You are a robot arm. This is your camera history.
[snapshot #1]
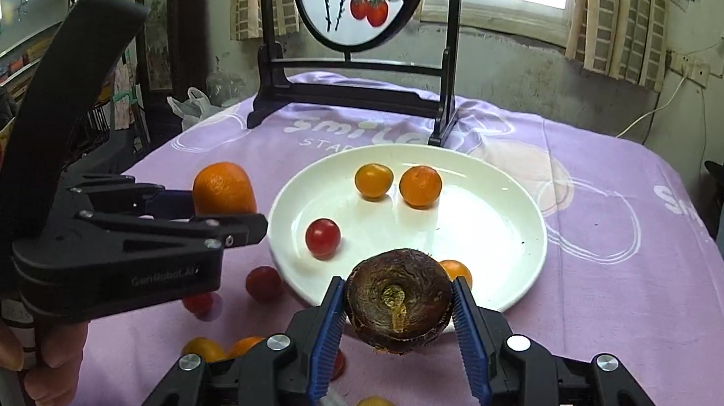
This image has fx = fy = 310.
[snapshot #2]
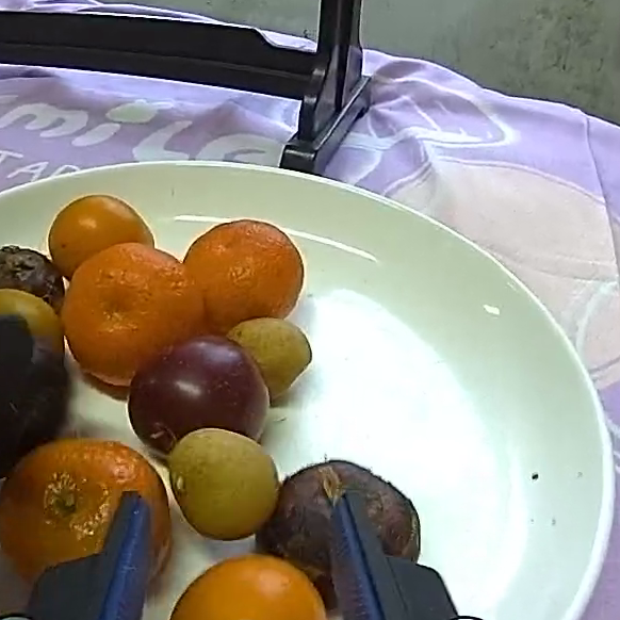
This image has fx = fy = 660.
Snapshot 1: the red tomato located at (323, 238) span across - 31 millimetres
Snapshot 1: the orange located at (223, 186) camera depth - 151 millimetres
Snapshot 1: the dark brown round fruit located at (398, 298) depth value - 108 millimetres
